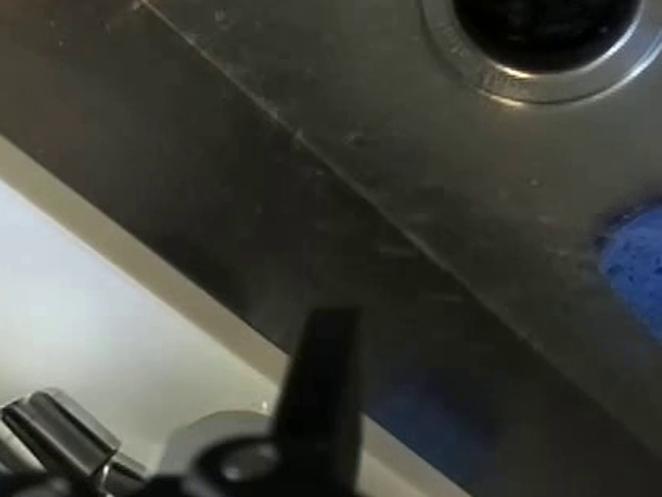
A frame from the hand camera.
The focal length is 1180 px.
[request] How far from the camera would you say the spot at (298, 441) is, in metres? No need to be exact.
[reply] Around 0.12 metres.
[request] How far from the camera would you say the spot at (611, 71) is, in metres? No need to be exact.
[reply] Around 0.54 metres.
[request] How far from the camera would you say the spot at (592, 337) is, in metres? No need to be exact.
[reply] Around 0.62 metres.
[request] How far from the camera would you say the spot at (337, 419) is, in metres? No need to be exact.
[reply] Around 0.13 metres.
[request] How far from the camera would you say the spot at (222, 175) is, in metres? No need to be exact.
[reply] Around 0.52 metres.
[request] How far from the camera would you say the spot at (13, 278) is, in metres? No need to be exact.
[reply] Around 0.42 metres.
